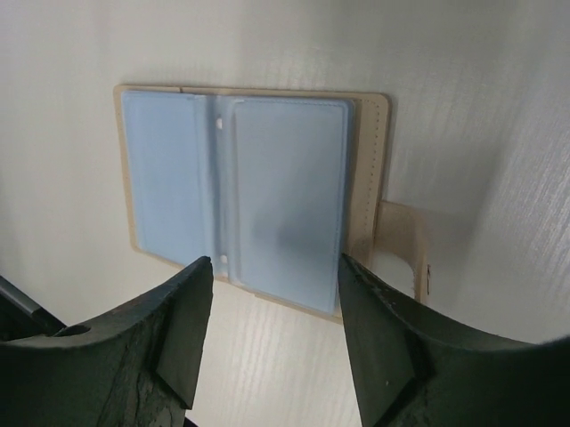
Q: i need the depth for the spot at (9, 225)
Report lengths in m. Number only.
A: 0.334
Q: Which is closer to where the photo was taken from, the spot at (162, 36) or the spot at (396, 84)?
A: spot at (396, 84)
Q: camera distance: the spot at (430, 107) less than the pale blue credit card at (289, 197)?
A: Yes
Q: Depth to the spot at (453, 197), please. Report lengths in m. Number only.
A: 0.127
Q: Judge whether the spot at (494, 318) lies more than 0.058 metres away from the camera.
A: Yes
Q: Please report the distance between the lens and the spot at (233, 103). Report lengths in m. Number only.
A: 0.164
Q: Taking depth into account, what's the distance between the spot at (9, 225) and the spot at (453, 197)? Report lengths in m. Number only.
A: 0.388
